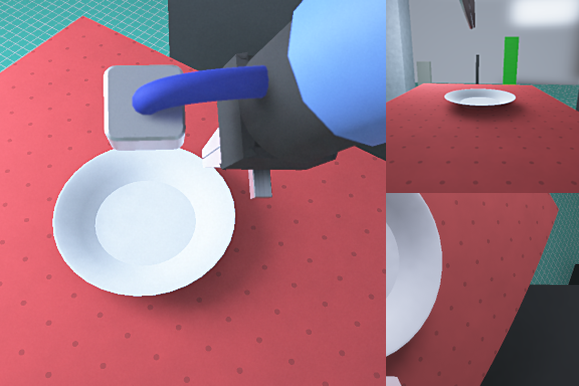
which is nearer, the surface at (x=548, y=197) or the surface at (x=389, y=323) Should be the surface at (x=389, y=323).
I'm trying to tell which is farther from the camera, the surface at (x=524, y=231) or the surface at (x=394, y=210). The surface at (x=524, y=231) is the farther one.
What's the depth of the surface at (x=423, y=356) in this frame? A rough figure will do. Approximately 15 inches.
